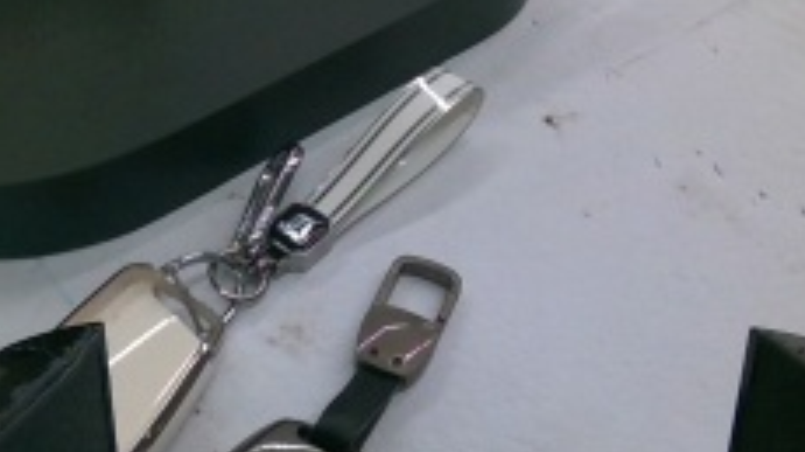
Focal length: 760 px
need width of the metal clip at x=393, y=334
A) 9 millimeters
B) 86 millimeters
C) 19 millimeters
D) 41 millimeters
C)
Depth comparison between the metal clip at x=393, y=334 and the tray: which is farther?
A) the metal clip
B) the tray
B)
